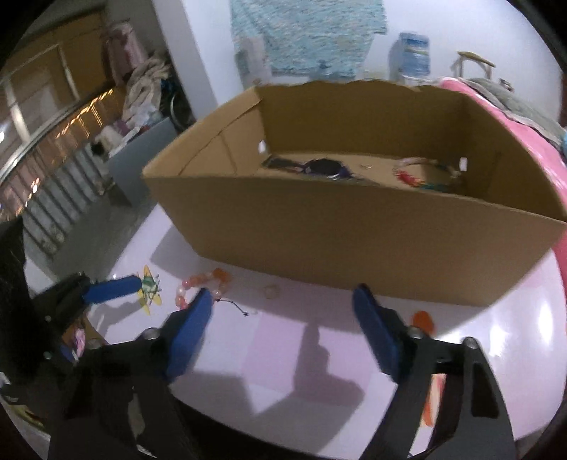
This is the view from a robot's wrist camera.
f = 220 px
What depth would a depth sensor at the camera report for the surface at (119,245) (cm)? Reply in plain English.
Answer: Around 105.4 cm.
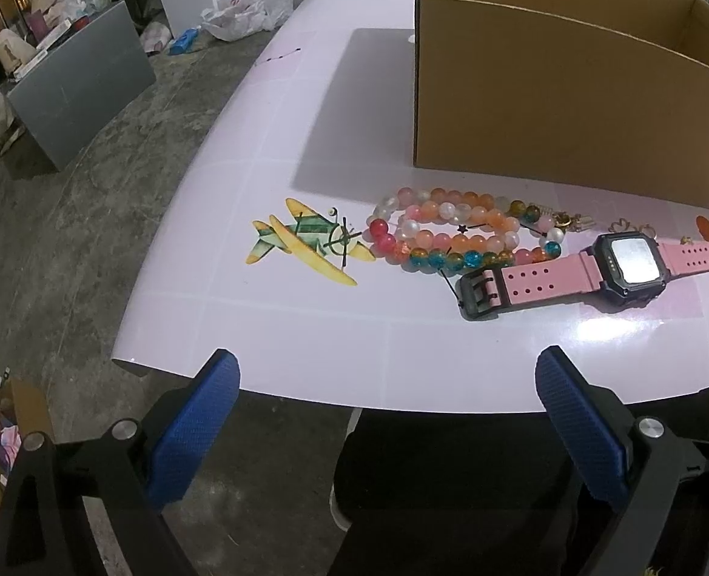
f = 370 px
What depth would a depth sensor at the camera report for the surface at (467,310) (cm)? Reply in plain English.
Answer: Around 17.4 cm.
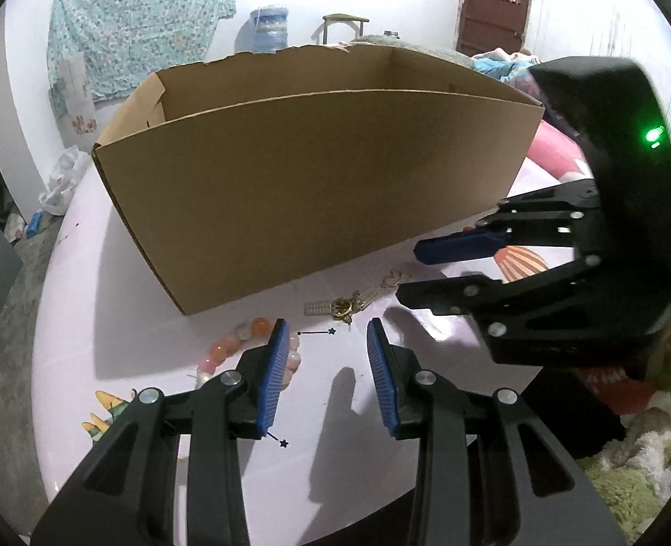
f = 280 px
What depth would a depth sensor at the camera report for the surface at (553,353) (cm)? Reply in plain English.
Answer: Around 6.8 cm.
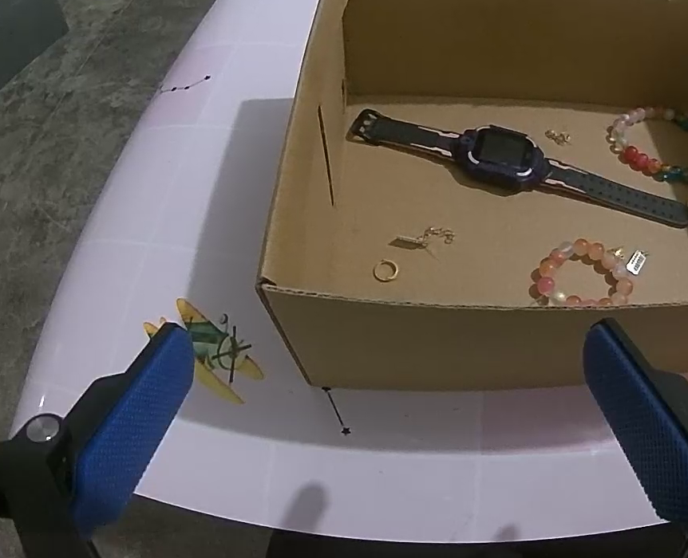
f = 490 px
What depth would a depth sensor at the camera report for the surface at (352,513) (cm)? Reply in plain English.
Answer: Around 21.4 cm.
